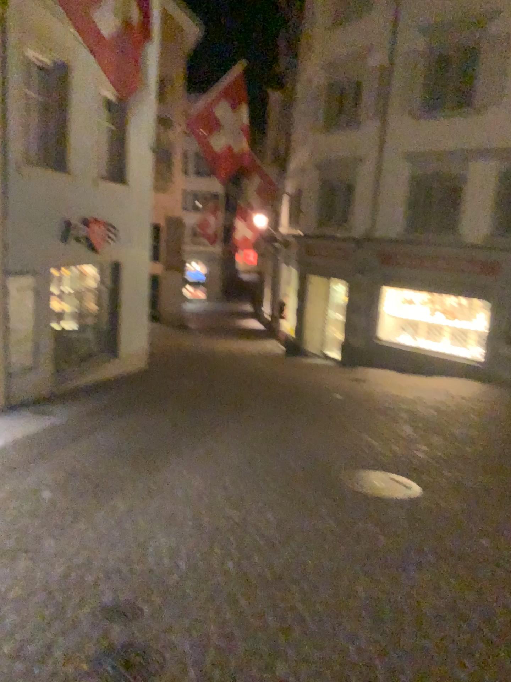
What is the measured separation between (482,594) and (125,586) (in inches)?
79.7

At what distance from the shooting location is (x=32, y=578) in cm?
313

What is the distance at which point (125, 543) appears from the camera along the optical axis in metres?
3.66

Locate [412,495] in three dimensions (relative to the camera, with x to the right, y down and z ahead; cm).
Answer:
(135, 138, 486)

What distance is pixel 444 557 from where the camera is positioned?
12.4ft

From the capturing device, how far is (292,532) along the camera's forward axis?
3.99 m

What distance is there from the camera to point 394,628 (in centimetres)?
285

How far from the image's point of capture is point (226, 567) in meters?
3.41

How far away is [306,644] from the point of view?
2664 mm

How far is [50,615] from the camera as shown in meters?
2.78

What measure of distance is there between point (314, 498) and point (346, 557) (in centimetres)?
100

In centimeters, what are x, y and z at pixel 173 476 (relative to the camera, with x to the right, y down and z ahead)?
(-71, 124, 494)

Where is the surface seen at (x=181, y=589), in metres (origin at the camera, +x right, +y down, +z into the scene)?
(-0.40, 1.39, 3.12)

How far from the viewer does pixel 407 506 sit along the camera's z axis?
4621mm
